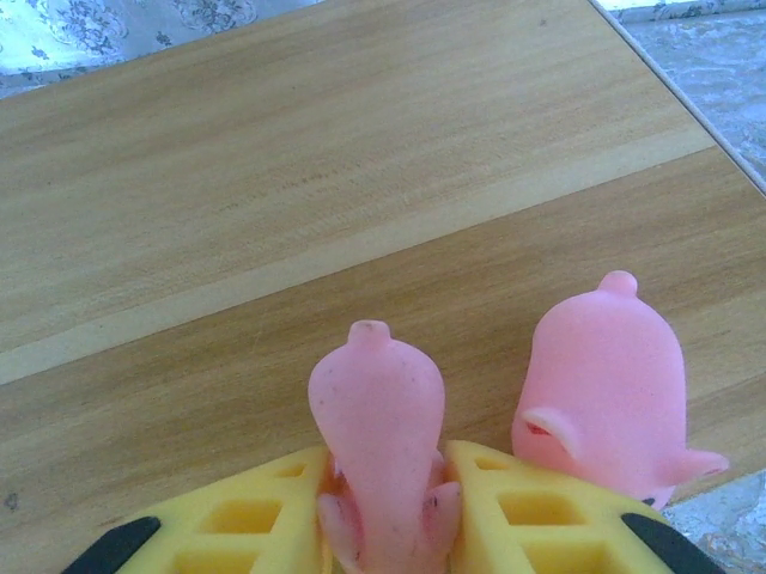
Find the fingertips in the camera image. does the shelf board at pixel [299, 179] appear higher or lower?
higher
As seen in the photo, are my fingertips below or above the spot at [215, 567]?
above
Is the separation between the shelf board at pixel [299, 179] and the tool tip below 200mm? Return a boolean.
true
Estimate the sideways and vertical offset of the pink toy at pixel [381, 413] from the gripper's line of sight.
left by 2mm / up by 16mm
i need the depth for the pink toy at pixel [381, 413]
about 83mm
